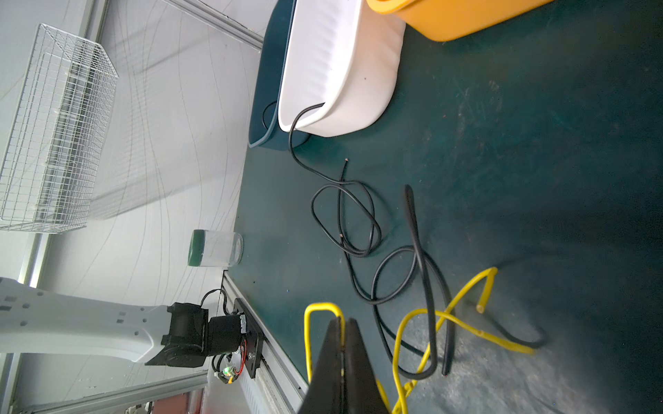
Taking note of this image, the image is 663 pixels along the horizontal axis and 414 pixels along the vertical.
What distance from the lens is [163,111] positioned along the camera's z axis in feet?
2.170

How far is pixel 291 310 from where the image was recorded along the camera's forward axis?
333mm

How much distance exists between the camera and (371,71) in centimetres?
19.4

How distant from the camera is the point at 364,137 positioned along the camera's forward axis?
255 millimetres

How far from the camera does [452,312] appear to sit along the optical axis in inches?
5.92

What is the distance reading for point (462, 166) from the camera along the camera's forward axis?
16.0 centimetres

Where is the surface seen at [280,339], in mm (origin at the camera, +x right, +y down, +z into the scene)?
(-93, 197, 349)

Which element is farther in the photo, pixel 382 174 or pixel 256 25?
pixel 256 25

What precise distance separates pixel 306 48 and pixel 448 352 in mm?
352

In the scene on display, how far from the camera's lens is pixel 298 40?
313 millimetres

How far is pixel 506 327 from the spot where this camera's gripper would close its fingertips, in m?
0.096

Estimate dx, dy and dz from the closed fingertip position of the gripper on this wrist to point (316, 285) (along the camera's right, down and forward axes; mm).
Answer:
(-31, 49, 195)

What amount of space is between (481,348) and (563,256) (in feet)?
0.212

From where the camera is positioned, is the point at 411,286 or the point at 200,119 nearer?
the point at 411,286

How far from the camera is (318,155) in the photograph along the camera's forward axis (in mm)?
335

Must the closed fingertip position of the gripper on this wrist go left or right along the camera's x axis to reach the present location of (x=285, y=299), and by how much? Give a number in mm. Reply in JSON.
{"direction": "left", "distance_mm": 86}

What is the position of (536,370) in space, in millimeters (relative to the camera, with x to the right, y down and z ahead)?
(94, 79, 114)

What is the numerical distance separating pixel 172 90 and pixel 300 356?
29.80 inches

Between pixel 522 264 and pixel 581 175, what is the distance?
0.049 m

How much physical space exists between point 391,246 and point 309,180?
186mm

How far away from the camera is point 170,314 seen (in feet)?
1.234

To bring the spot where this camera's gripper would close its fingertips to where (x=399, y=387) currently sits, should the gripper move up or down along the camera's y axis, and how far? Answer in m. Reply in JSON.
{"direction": "down", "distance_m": 0.061}

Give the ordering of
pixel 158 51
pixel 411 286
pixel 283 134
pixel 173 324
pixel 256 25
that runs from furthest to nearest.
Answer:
pixel 256 25
pixel 158 51
pixel 173 324
pixel 283 134
pixel 411 286

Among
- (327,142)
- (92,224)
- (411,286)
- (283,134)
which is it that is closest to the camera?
(411,286)

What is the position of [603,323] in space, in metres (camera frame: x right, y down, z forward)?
(0.110, 0.050, 0.099)

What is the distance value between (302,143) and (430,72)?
0.749 ft

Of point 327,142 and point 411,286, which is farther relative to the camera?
point 327,142
